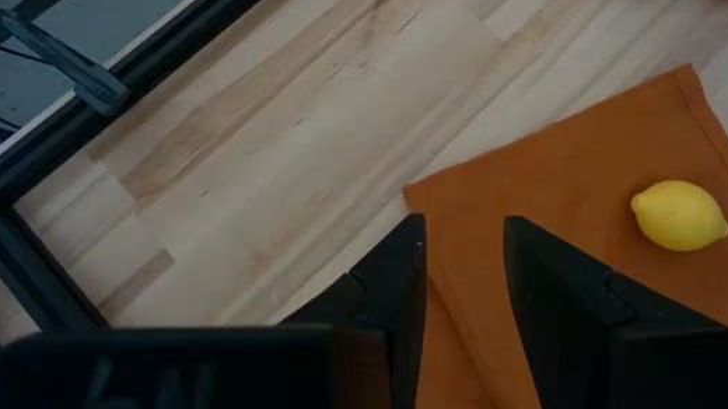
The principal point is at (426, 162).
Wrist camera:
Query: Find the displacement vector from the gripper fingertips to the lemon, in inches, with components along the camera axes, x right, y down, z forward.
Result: [5.6, 0.4, 6.5]
